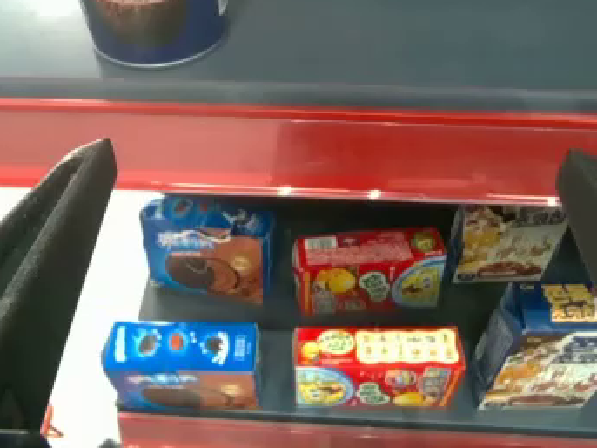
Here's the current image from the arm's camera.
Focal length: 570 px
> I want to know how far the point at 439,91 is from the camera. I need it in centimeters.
23.5 centimeters
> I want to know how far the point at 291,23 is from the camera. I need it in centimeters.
26.7 centimeters
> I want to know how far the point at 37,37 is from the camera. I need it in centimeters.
26.0 centimeters
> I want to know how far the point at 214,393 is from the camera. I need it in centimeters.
52.6 centimeters
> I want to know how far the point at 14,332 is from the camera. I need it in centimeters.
8.3 centimeters
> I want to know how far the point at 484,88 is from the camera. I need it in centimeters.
23.5 centimeters
